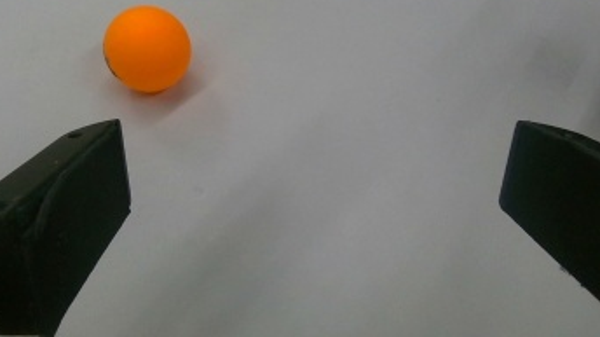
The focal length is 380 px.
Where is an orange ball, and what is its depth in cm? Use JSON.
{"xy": [147, 37], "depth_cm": 17.0}
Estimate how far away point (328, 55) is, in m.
0.22
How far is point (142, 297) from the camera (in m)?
0.15
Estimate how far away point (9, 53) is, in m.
0.20
